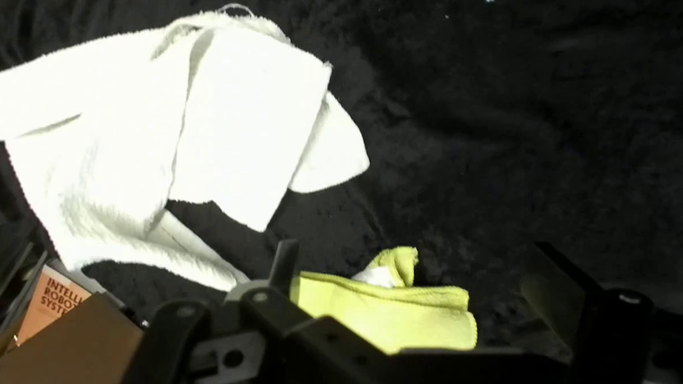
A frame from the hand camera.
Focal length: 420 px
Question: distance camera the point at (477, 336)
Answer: Its depth is about 33.3 centimetres.

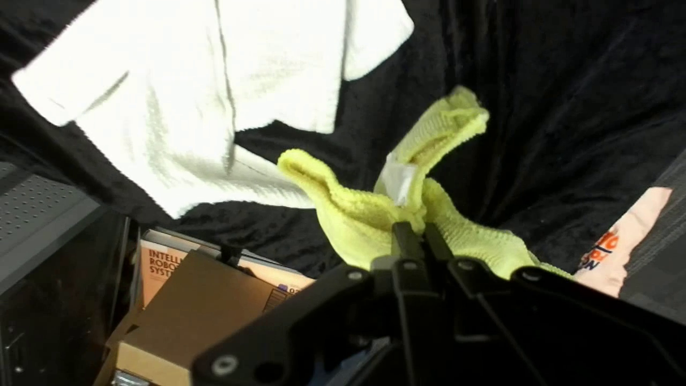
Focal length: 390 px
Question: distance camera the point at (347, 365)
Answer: Its depth is about 11.7 centimetres.

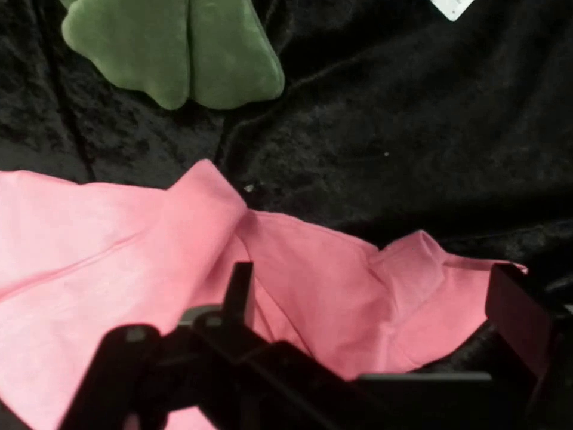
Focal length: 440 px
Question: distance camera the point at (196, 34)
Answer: Its depth is about 19.6 centimetres.

